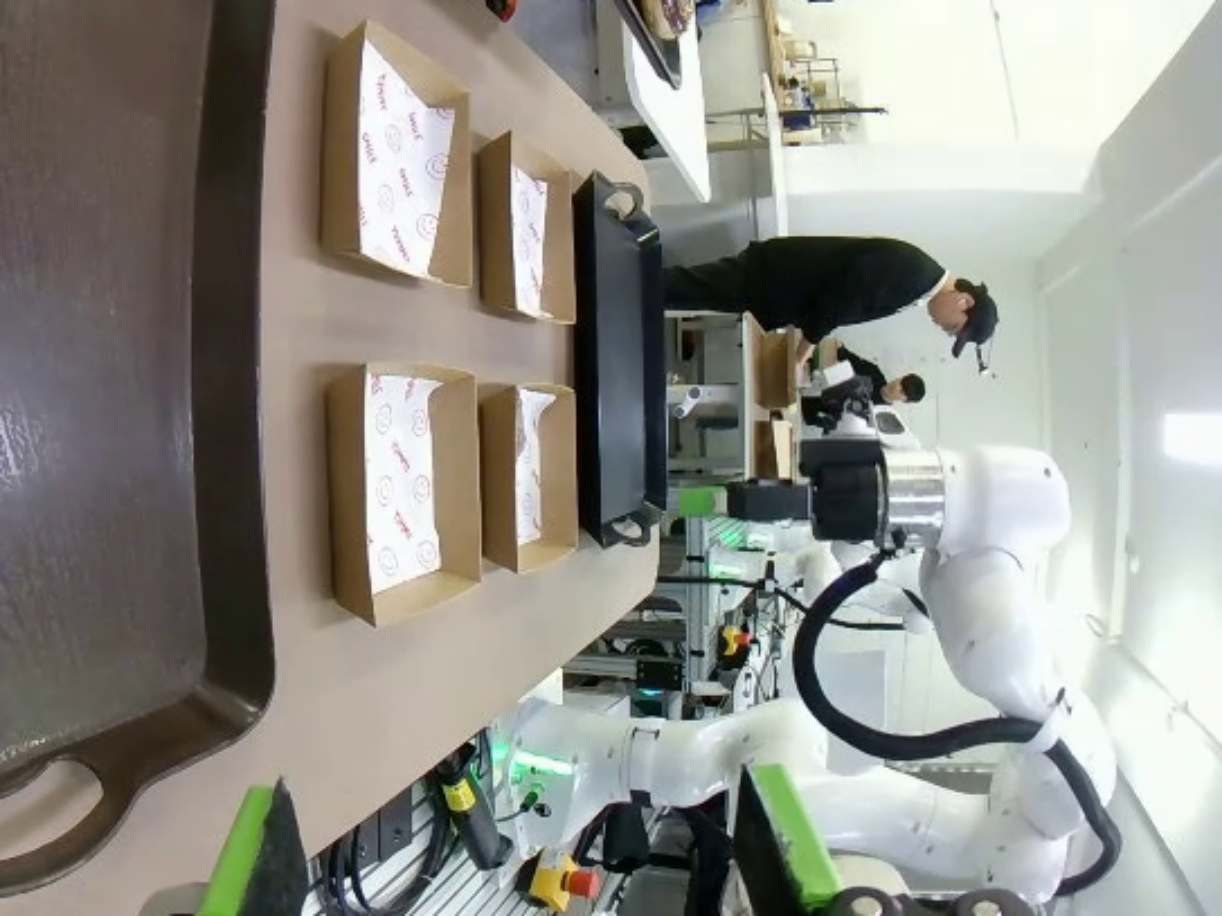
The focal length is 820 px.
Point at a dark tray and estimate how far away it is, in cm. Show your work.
Pixel: (622, 376)
Edges: (617, 185), (623, 540)
Size in the image = √((623 − 617)² + (540 − 185)²) = 355 px
Real size ≈ 41.3 cm
Distance from the camera = focal length × real size ÷ size in the image = 820 × 41.3 ÷ 355 = 95.4 cm
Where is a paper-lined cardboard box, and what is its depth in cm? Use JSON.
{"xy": [397, 194], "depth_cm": 48.3}
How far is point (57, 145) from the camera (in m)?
0.248
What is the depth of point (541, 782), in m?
0.988
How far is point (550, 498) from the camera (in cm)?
73.3
